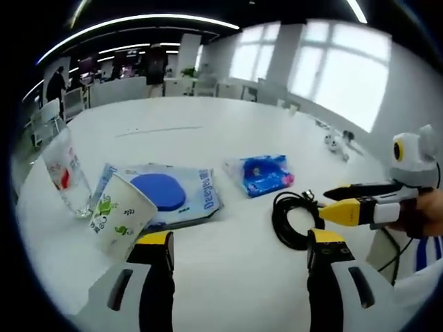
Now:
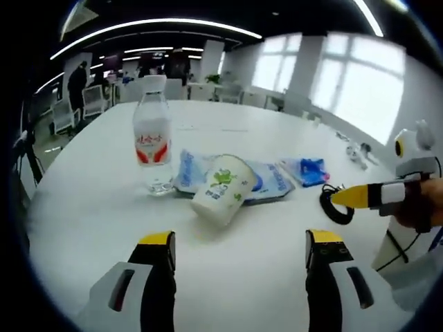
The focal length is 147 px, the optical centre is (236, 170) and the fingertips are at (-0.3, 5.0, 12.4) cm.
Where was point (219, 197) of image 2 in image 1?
[99, 231]
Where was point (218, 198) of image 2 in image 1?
[98, 232]
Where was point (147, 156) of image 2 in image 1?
[57, 184]
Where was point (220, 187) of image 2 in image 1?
[100, 218]
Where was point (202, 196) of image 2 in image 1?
[89, 228]
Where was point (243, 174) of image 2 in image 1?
[128, 201]
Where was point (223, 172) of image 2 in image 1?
[105, 200]
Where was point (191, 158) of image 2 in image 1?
[113, 172]
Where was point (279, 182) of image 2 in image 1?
[207, 198]
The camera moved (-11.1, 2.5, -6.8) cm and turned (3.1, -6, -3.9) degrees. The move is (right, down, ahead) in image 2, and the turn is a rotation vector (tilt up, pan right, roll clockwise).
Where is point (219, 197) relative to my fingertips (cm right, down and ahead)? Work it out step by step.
In image 1: (99, 231)
Lens distortion: too large to triangulate
Depth: about 16.8 cm
Right of the camera = (x - centre x) * depth / focal length = (219 - 236) * 16.8 / 147 = -1.9 cm
Down from the camera = (y - centre y) * depth / focal length = (197 - 170) * 16.8 / 147 = 3.1 cm
From the fingertips = (right, down, depth) - fingertips = (-1.9, 3.1, 16.8) - (-0.3, 5.0, 12.4) = (-1.6, -1.9, 4.4) cm
Between the fingers? no
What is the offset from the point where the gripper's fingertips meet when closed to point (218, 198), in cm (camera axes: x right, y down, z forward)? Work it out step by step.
In image 1: (98, 232)
Lens distortion: too large to triangulate
Depth: about 16.7 cm
Right of the camera = (x - centre x) * depth / focal length = (218 - 236) * 16.7 / 147 = -2.0 cm
Down from the camera = (y - centre y) * depth / focal length = (198 - 170) * 16.7 / 147 = 3.2 cm
From the fingertips = (right, down, depth) - fingertips = (-2.0, 3.2, 16.7) - (-0.3, 5.0, 12.4) = (-1.7, -1.8, 4.3) cm
Between the fingers? no
